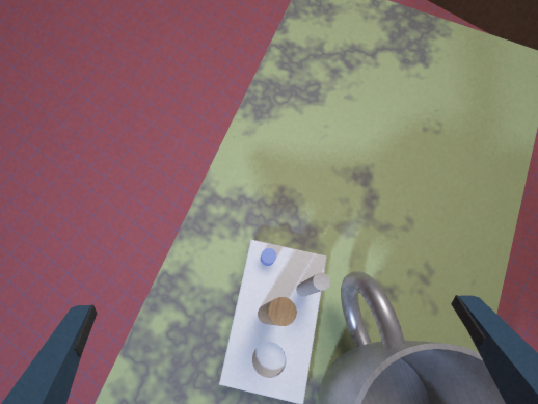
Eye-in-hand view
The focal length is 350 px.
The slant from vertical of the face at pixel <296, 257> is 90°.
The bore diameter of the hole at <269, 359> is 2.0 cm.
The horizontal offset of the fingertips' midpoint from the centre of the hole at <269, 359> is 2.8 cm.
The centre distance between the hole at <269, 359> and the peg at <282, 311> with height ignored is 2.6 cm.
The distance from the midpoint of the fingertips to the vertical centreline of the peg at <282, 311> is 0.8 cm.
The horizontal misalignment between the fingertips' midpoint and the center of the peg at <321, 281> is 3.3 cm.
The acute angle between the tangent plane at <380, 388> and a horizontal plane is 0°.
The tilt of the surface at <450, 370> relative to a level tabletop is 86°.
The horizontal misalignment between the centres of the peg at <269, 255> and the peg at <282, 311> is 3.4 cm.
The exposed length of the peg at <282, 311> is 6.8 cm.
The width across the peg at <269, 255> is 0.9 cm.
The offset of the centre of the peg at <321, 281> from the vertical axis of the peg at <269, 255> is 2.9 cm.
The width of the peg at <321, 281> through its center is 0.9 cm.
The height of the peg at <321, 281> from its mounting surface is 4.7 cm.
